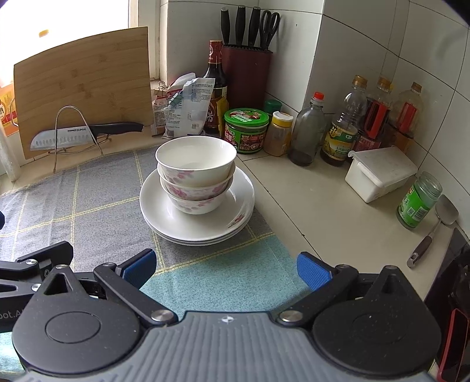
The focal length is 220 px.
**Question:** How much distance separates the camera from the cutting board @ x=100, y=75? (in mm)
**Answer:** Looks like 365 millimeters.

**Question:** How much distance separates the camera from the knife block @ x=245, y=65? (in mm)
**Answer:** Looks like 453 millimeters.

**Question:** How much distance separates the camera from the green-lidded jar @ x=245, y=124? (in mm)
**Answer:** Looks like 438 millimeters.

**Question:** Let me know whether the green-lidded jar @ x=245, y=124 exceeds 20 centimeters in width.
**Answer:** no

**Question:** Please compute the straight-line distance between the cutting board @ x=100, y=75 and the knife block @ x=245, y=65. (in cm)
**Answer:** 34.1 centimeters

